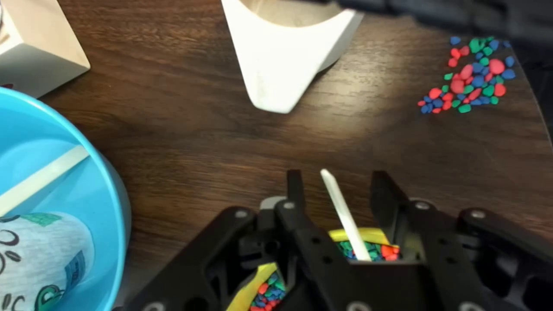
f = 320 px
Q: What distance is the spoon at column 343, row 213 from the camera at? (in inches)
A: The depth is 6.0 inches.
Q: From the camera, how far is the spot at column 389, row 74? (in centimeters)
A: Roughly 23.1 centimeters from the viewpoint.
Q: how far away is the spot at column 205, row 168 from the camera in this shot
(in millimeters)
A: The depth is 240 millimeters.
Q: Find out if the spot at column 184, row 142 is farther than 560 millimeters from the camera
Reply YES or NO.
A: NO
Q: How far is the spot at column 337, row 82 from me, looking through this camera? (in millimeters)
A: Roughly 233 millimeters from the viewpoint.
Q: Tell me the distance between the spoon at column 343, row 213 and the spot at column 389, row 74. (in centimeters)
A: Just about 12.8 centimeters.
